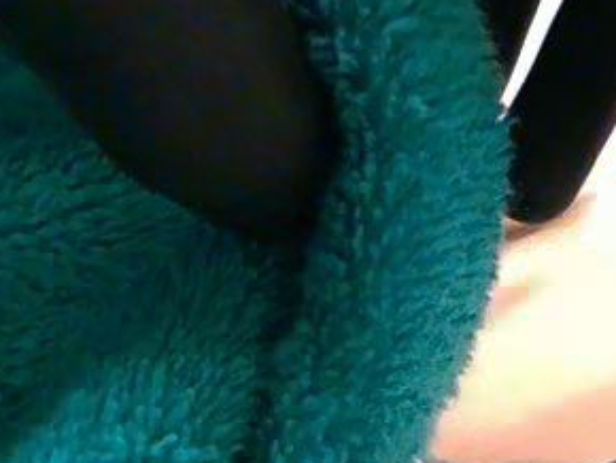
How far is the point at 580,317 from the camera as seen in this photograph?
1.364ft

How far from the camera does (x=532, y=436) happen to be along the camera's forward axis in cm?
33.0

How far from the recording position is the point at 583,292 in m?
0.443

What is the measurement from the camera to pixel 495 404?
1.183 ft
